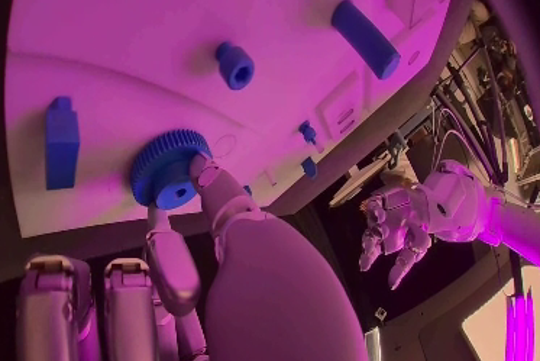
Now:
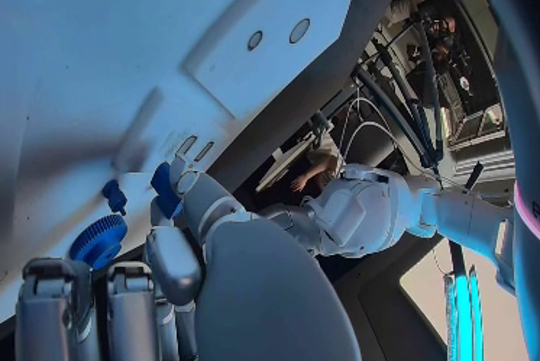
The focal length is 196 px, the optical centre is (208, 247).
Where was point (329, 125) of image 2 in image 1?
[405, 146]
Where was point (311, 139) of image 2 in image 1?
[387, 159]
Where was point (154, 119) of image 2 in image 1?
[350, 90]
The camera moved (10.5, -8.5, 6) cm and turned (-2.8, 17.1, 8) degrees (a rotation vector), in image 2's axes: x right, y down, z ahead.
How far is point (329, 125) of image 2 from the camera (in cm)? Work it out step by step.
Match in image 1: (405, 146)
Lens distortion: too large to triangulate
Depth ≈ 106.0 cm
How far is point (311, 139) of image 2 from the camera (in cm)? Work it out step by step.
Match in image 1: (387, 159)
Lens distortion: too large to triangulate
Depth ≈ 132.4 cm
